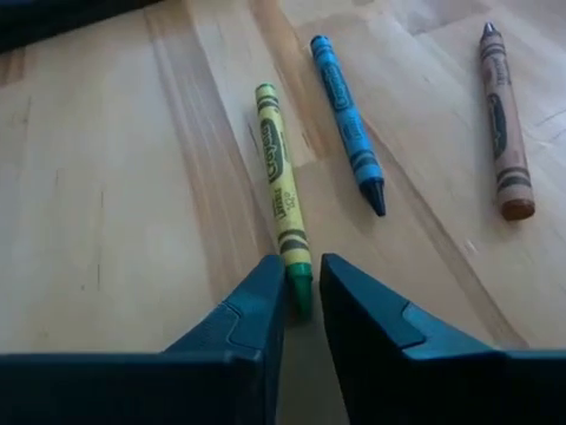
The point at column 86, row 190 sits 3.6 inches from the camera.
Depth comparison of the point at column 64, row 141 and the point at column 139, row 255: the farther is the point at column 64, row 141.
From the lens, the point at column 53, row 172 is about 3.8 inches away.
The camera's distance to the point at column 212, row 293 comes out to 2.8 inches.
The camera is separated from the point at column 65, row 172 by 3.7 inches.
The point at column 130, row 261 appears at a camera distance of 3.0 inches.
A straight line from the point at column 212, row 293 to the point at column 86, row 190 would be 1.8 inches long.
